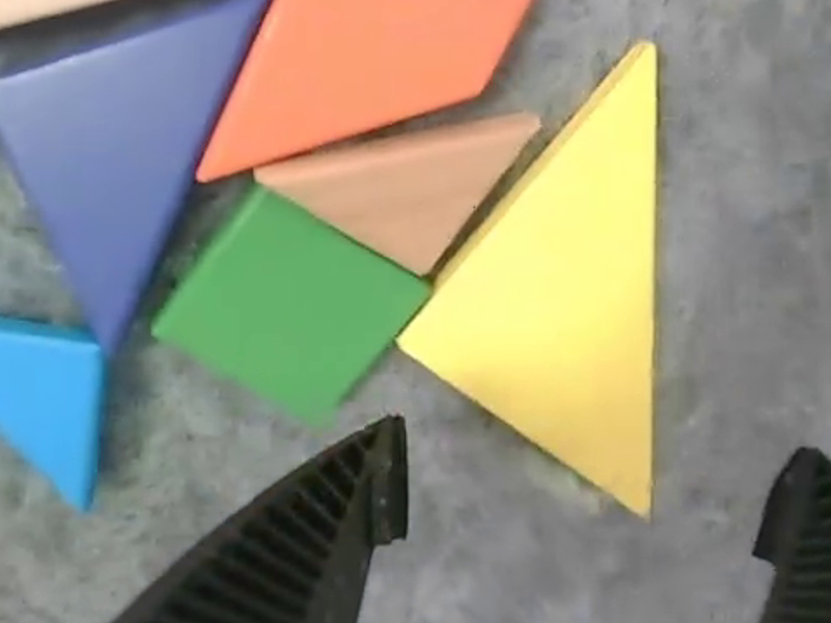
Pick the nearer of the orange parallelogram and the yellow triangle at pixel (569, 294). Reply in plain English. Should be the orange parallelogram.
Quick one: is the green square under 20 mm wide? no
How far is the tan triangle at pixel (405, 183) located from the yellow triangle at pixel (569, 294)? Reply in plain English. That's roughly 39 mm.
